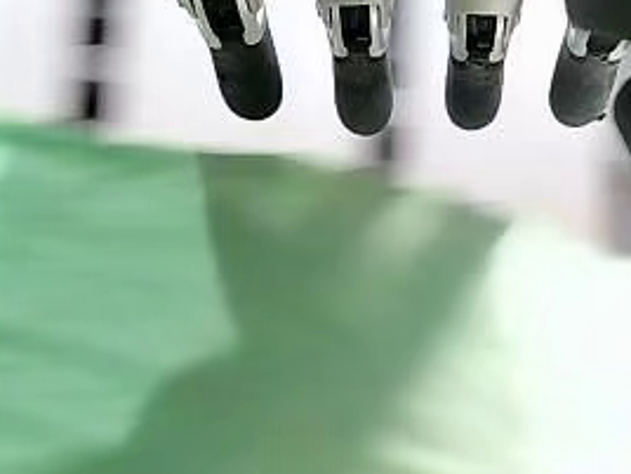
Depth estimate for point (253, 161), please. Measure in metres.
Approximately 0.131 m
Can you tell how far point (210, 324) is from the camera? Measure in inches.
Approximately 4.8 in
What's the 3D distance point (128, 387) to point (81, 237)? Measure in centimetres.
Approximately 2.6 cm
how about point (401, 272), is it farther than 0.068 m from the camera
Yes
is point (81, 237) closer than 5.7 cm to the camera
No
